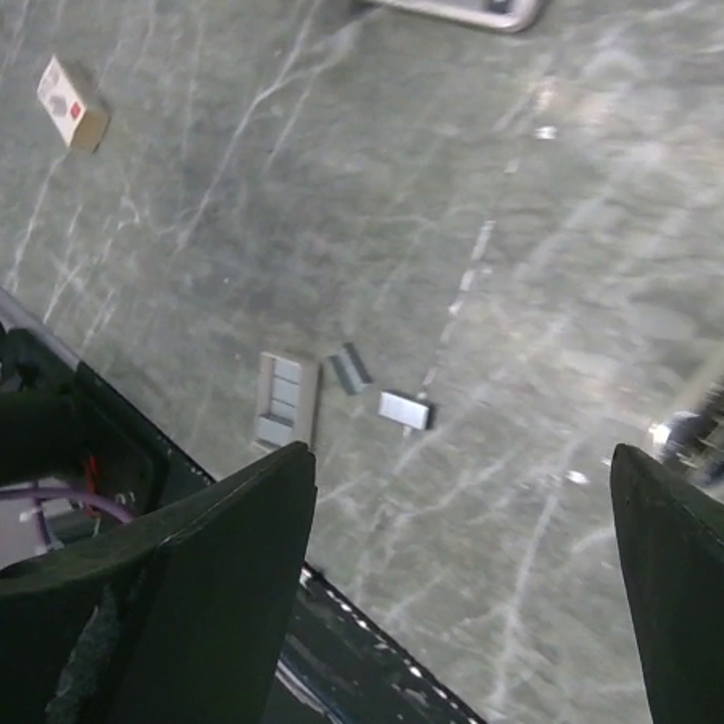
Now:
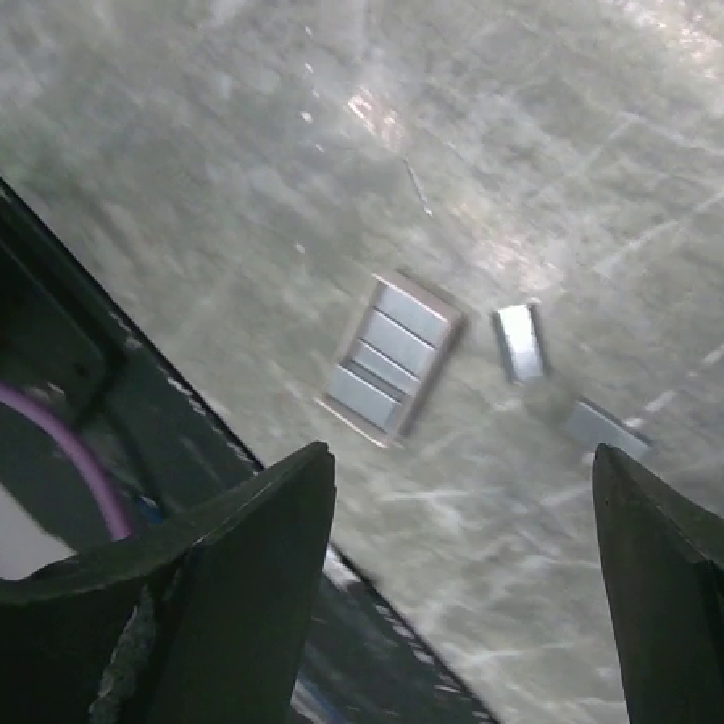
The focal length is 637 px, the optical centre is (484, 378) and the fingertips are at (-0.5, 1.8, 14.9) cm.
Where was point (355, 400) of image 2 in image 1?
[273, 437]
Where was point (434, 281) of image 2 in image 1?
[302, 349]
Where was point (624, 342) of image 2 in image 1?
[400, 346]
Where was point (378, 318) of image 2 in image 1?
[277, 381]
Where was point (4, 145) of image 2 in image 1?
[98, 355]
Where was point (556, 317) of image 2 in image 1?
[363, 345]
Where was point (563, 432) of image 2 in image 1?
[389, 418]
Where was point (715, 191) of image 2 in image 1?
[412, 239]
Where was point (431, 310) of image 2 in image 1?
[296, 363]
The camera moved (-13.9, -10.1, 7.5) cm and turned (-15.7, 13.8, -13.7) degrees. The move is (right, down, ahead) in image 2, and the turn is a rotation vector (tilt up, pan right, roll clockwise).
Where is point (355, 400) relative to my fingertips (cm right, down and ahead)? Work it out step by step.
Match in image 1: (273, 437)
Lens distortion: small
With the camera's turn undone = (273, 437) rotated by (15.7, -13.8, 13.7) degrees = (89, 178)
Shift in x = 89 - 355 = -266 px
Pixels from centre = 89 - 484 = -395 px
Depth = (focal length * move right - pixels from centre * move ahead) / shift = (637 * (-13.9) - (-395) * 7.5) / (-266) = (-8854.3 - (-2962.5)) / (-266) = -5891.8 / (-266) = 22.1 cm
Right of the camera = (x - centre x) * depth / focal length = (355 - 484) * 22.1 / 637 = -4.5 cm
Down from the camera = (y - centre y) * depth / focal length = (400 - 378) * 22.1 / 637 = 0.8 cm
Offset = (right, down, depth) - fingertips = (-4.5, 0.8, 22.1) - (-0.5, 1.8, 14.9) = (-4.0, -1.0, 7.2) cm
Between the fingers? no
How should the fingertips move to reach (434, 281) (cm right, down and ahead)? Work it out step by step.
Match in image 1: (302, 349)
Lens distortion: small
With the camera's turn undone = (302, 349) rotated by (15.7, -13.8, 13.7) degrees = (139, 83)
Shift in x = 139 - 434 = -295 px
Pixels from centre = 139 - 484 = -345 px
Depth = (focal length * move right - pixels from centre * move ahead) / shift = (637 * (-13.9) - (-345) * 7.5) / (-295) = (-8854.3 - (-2587.5)) / (-295) = -6266.8 / (-295) = 21.2 cm
Right of the camera = (x - centre x) * depth / focal length = (434 - 484) * 21.2 / 637 = -1.7 cm
Down from the camera = (y - centre y) * depth / focal length = (281 - 378) * 21.2 / 637 = -3.2 cm
Offset = (right, down, depth) - fingertips = (-1.7, -3.2, 21.2) - (-0.5, 1.8, 14.9) = (-1.2, -5.0, 6.3) cm
Between the fingers? no
